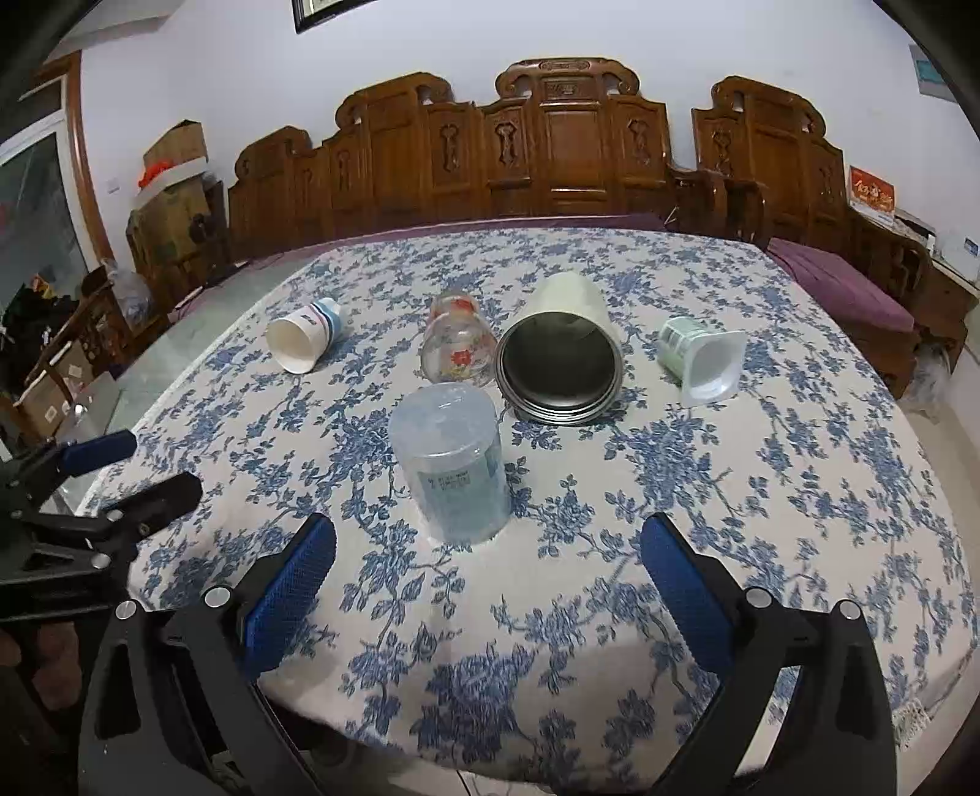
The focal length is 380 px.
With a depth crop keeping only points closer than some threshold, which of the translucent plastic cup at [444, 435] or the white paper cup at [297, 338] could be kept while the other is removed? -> The translucent plastic cup.
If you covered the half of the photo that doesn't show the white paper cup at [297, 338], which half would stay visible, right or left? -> Left.
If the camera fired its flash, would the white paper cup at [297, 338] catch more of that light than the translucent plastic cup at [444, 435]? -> No.
